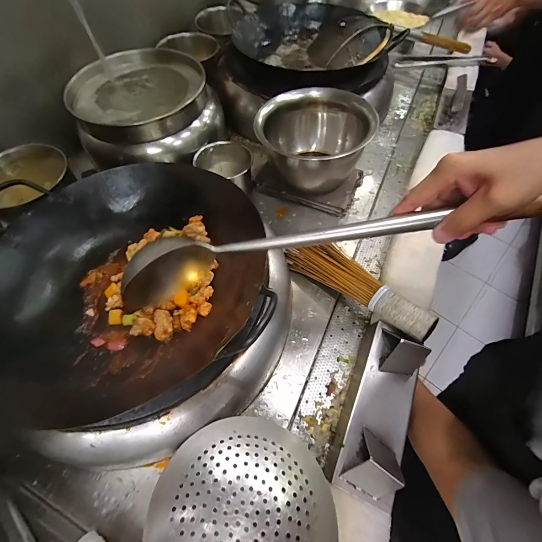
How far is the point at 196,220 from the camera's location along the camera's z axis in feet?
1.794

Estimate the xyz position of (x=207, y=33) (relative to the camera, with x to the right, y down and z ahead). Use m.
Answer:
(-0.206, -0.773, 0.944)

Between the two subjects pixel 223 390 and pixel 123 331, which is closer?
pixel 223 390

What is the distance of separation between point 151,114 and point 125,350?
508mm

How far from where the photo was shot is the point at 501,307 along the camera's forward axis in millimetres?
1305

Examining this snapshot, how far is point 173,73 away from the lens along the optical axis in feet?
2.326

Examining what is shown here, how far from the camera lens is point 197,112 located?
0.693m

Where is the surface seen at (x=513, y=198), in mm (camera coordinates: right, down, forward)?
(212, -63, 254)

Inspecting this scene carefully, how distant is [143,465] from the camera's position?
1.445 ft

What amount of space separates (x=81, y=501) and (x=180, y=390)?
237 mm

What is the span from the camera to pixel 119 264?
21.28 inches

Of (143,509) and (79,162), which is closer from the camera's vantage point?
(143,509)

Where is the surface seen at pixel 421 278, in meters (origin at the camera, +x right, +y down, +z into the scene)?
(0.278, 0.013, 0.536)

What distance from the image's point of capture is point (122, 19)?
3.636 feet

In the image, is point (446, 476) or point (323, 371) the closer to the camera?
point (446, 476)

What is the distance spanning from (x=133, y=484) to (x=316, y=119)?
2.675ft

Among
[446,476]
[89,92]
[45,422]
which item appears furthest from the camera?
[89,92]

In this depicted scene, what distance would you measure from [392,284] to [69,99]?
0.779m

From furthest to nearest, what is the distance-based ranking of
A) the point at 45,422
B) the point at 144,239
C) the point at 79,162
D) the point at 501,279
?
the point at 501,279
the point at 79,162
the point at 144,239
the point at 45,422

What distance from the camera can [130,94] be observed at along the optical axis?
667 millimetres

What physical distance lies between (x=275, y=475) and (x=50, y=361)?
0.364 meters

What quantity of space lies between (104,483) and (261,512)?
240 millimetres

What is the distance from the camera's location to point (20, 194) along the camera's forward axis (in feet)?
2.087
